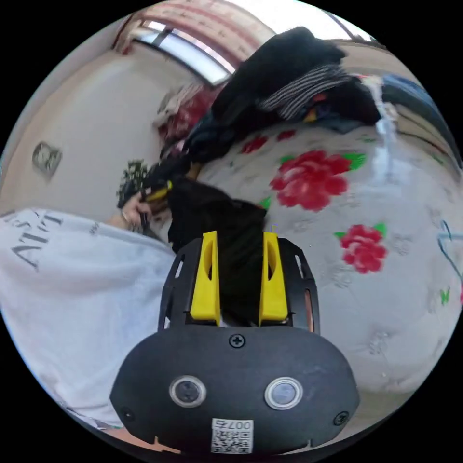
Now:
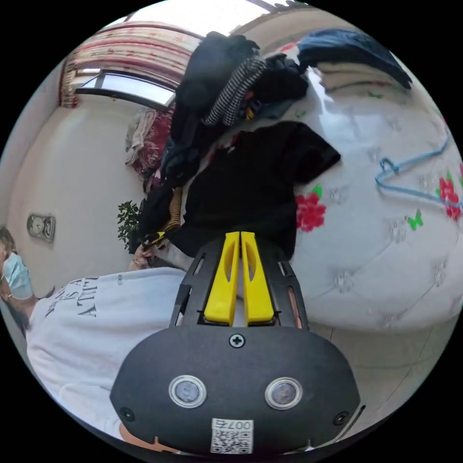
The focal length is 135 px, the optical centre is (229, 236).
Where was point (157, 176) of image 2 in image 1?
[179, 147]
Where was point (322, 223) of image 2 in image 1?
[378, 269]
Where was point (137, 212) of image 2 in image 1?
[144, 174]
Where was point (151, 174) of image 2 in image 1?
[173, 143]
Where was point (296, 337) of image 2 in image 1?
on the gripper
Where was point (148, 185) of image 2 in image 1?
[166, 152]
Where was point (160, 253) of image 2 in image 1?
[153, 225]
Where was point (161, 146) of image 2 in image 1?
[194, 120]
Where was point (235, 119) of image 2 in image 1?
[293, 115]
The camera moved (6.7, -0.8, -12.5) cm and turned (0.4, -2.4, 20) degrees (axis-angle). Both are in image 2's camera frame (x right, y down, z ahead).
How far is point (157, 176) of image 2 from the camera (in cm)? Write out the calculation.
Match in image 1: (179, 147)
Lens distortion: too large to triangulate
Estimated depth ≈ 137.9 cm
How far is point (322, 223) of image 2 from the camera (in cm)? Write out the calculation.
Match in image 1: (378, 269)
Lens distortion: too large to triangulate
Estimated depth ≈ 25.8 cm
